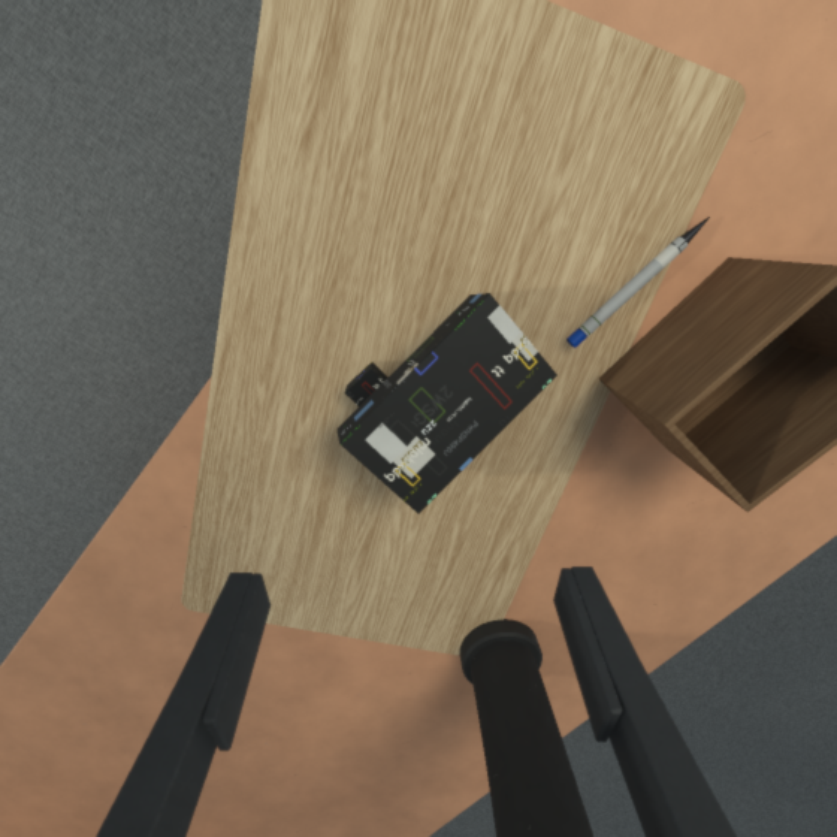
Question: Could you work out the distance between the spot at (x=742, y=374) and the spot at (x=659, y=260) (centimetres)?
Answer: 13.6 cm

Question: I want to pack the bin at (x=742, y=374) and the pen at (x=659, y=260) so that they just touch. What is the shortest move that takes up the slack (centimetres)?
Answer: 3.5 cm

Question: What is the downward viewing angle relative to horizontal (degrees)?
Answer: 68°

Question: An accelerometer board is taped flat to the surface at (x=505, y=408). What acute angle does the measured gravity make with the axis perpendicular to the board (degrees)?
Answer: 13°

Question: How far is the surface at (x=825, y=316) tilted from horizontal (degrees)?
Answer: 90°

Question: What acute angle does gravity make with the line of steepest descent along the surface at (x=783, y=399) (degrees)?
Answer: 0°

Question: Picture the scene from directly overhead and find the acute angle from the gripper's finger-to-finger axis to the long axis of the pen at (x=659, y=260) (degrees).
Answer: 45°

